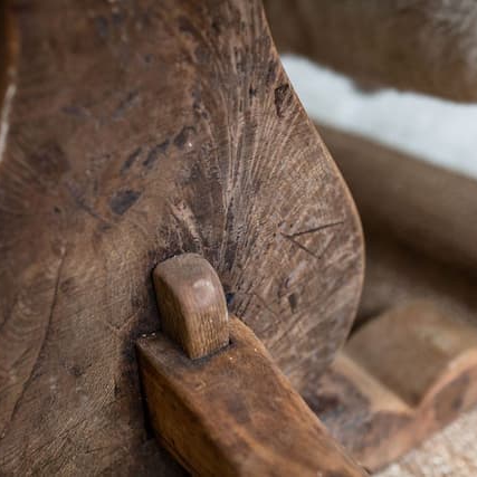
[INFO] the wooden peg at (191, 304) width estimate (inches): 2
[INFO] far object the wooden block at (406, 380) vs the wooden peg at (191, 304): wooden block
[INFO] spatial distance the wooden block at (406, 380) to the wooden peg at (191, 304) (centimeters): 34
